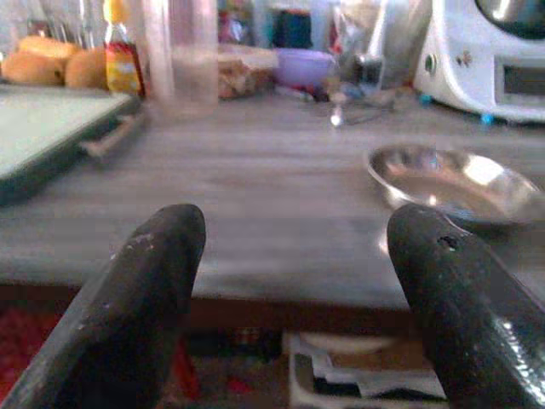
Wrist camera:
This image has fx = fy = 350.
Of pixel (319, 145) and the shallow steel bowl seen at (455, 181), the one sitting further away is pixel (319, 145).
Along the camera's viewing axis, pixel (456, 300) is 6.6 cm out.
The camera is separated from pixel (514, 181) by 28.4 cm.
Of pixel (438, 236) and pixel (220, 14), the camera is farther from pixel (220, 14).
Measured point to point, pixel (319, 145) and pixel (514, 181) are 19.6 cm apart.
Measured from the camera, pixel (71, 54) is 55.0 cm away.
